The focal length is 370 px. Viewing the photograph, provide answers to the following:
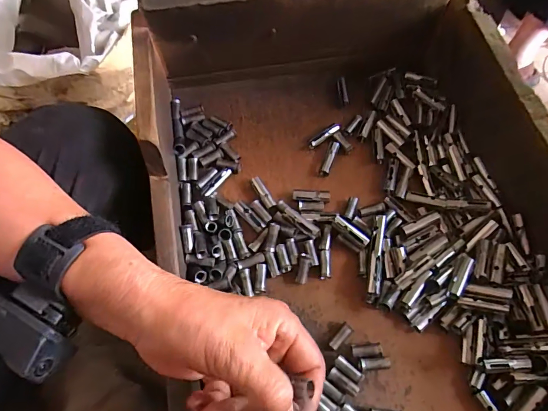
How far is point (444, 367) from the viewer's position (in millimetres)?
315

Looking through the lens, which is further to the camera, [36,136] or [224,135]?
[224,135]

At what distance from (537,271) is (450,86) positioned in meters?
0.425

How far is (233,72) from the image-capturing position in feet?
1.414

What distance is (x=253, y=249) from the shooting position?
348 mm

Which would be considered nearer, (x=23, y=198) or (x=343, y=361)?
(x=23, y=198)

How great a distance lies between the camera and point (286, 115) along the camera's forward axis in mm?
448

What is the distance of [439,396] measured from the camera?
307 millimetres

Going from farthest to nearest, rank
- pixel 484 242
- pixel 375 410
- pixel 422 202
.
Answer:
pixel 422 202
pixel 484 242
pixel 375 410

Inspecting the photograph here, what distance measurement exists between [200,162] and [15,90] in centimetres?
27.4

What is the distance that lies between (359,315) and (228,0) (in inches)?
12.23

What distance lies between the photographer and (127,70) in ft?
1.769

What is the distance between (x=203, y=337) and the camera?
0.198m

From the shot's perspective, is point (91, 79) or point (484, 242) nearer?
point (484, 242)

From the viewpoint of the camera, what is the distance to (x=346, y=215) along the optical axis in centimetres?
36.2

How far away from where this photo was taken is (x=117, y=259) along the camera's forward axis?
0.741ft

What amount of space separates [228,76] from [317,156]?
0.468 ft

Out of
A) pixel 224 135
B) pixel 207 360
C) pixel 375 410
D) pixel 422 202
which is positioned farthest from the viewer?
pixel 224 135

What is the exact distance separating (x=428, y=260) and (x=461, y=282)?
0.030 meters

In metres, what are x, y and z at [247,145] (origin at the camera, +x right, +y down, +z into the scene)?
(-0.030, -0.066, 0.415)

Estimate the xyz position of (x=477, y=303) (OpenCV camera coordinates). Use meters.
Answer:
(0.168, 0.081, 0.309)

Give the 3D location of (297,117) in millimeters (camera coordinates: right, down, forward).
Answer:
(27, -104, 440)

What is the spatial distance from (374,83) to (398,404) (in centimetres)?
33.3
